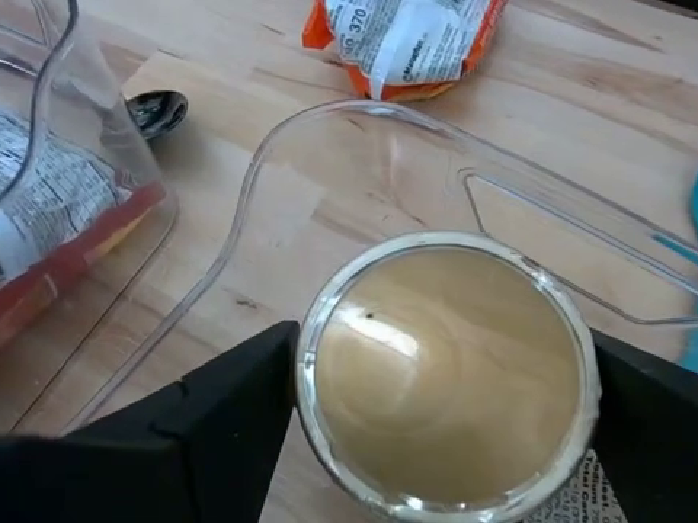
Measured from the camera, is the tan lid seen at [444, 362] farther than the surface at [640, 188]? True or false?
false
Give me the range from the camera to the surface at [665, 484]. Roughly is fine.
7 cm
From the camera's point of view, is the surface at [25, 266] more than 10 cm away? True or false?
true
Measure how far the surface at [692, 106] and the tan lid seen at [444, 362] are from each other. Roughly is fine.
27 cm
